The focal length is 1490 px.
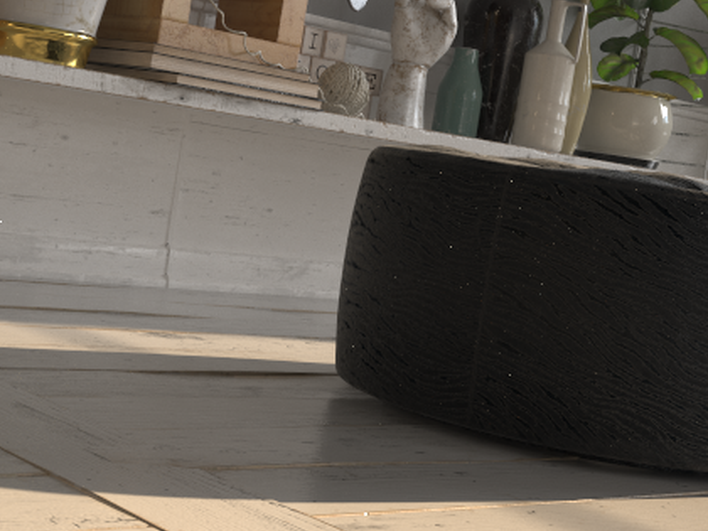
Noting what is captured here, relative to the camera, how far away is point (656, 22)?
3.85m

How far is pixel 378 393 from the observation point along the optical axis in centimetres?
188

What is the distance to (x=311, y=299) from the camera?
3.20 metres

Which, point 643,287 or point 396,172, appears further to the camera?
point 396,172

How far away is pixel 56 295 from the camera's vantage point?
8.35 feet

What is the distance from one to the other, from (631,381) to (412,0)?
5.11 feet

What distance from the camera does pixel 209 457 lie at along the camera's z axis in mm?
1462

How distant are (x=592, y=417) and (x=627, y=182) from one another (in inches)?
10.7

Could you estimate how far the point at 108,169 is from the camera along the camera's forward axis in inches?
113

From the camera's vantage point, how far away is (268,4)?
280 cm

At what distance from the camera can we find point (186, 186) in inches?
118

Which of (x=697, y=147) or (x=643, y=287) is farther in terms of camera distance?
(x=697, y=147)

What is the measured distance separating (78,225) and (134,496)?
1645 mm

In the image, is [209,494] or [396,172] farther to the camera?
[396,172]

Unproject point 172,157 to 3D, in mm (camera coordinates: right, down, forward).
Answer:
(-363, -216, 2972)

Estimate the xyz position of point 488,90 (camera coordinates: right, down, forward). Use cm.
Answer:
(30, -39, 334)

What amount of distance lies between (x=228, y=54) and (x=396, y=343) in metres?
1.02

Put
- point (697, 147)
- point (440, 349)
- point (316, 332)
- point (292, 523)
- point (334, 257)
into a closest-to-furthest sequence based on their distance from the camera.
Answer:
1. point (292, 523)
2. point (440, 349)
3. point (316, 332)
4. point (334, 257)
5. point (697, 147)

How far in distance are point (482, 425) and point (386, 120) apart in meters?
1.42

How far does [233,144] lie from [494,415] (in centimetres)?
144

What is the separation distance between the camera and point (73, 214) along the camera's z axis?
2839 millimetres

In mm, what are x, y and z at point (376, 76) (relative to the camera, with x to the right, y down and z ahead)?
(48, -400, 3150)

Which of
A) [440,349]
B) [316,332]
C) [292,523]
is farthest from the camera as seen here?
[316,332]
